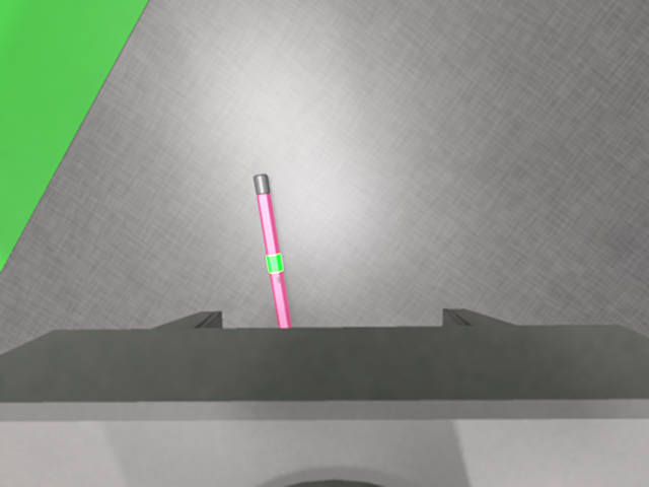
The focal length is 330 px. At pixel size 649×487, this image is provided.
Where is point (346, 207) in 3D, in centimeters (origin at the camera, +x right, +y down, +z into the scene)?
(1.5, -2.4, 22.3)

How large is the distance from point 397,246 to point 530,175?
9.9 centimetres

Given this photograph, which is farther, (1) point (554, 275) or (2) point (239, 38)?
(1) point (554, 275)

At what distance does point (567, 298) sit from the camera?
231 millimetres

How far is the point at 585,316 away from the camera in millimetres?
233

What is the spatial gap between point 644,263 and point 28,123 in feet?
3.978

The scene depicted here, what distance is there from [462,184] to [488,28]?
0.095 m

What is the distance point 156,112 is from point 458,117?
195mm

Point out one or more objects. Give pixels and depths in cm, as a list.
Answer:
- pencil [272,250]: 21.8 cm

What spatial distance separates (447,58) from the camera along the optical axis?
208mm

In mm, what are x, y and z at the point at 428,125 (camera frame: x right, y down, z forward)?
(67, -76, 214)

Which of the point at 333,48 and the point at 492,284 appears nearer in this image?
the point at 333,48

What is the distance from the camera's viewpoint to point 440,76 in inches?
8.27

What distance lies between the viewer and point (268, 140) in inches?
8.53

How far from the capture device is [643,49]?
20.7 centimetres

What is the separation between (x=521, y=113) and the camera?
8.38 inches

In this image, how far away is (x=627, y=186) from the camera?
21.9 cm
